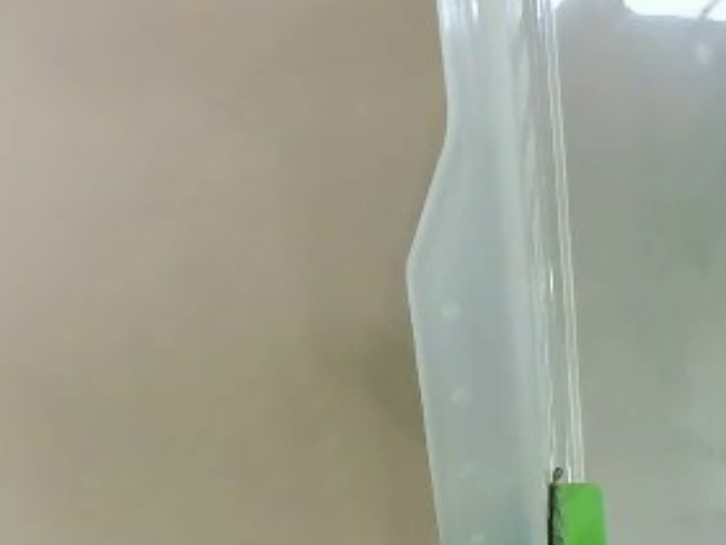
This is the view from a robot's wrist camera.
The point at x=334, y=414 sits 9.0in from the camera.
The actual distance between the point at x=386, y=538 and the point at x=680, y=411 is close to 3.2in.
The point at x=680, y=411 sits 8.4in from the camera.
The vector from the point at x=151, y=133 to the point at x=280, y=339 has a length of 2.3in.
